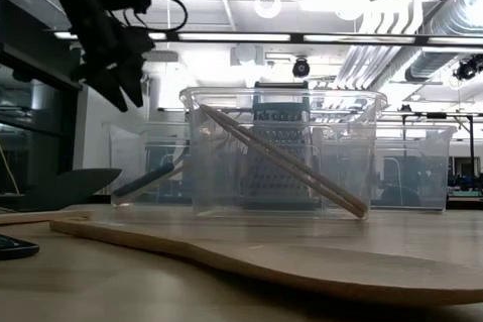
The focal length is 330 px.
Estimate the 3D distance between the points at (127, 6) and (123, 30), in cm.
5.1
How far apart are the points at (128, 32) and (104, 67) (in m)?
0.07
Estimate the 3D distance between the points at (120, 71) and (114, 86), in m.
0.08
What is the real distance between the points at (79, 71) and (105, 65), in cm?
4.9
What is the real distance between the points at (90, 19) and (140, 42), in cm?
9.1
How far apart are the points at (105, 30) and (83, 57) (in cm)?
5.9
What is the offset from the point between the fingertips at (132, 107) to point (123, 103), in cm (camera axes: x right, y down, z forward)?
-2.1, -0.9, 1.1
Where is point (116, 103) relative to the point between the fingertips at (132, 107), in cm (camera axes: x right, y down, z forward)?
-2.8, -0.7, 0.1
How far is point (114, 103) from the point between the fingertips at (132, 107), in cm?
3.2
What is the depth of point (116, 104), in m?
0.57
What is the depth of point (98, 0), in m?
0.51
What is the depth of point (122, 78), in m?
0.51
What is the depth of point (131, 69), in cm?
53.2
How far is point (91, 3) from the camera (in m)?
0.50
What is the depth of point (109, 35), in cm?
51.5
